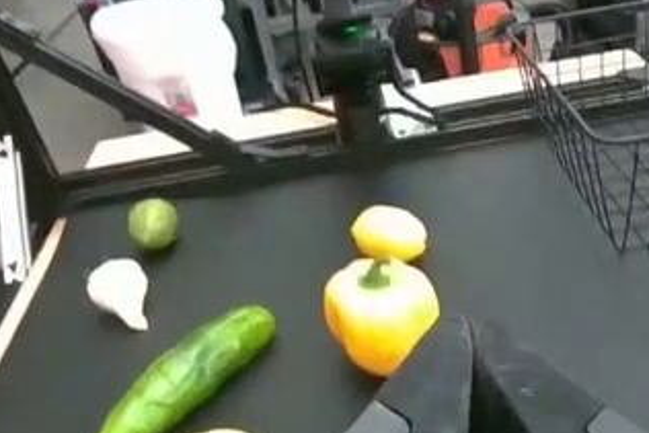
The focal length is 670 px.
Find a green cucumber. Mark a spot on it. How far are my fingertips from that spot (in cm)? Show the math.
Where the fingertips would meet: at (476, 342), depth ≈ 10.9 cm
Green cucumber: at (194, 368), depth ≈ 47.3 cm
Forward = object depth − fingertip depth = 47.3 − 10.9 = 36.4 cm
Right of the fingertips ≈ -16.5 cm
Down from the fingertips ≈ 8.1 cm
Total distance = √(forward² + right² + down²) = √(36.4² + (-16.5)² + 8.1²) = 40.8 cm
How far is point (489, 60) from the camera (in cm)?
212.7
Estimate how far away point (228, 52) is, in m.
2.35
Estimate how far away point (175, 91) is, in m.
2.27
